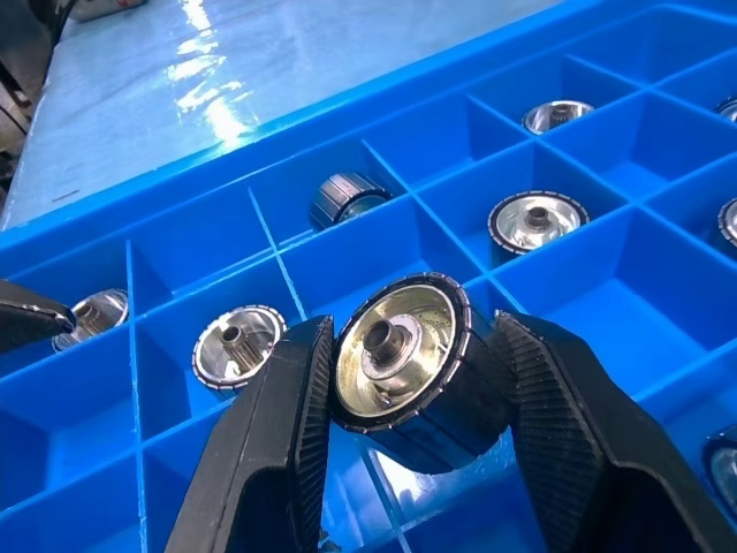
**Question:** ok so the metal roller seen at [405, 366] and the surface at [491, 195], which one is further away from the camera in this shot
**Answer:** the surface at [491, 195]

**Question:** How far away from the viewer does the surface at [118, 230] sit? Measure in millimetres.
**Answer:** 182 mm

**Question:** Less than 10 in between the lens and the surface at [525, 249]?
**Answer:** yep

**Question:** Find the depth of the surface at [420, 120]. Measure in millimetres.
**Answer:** 203 mm

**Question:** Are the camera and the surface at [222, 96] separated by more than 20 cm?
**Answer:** yep

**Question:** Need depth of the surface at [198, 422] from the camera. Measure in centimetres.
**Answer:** 13.1 cm

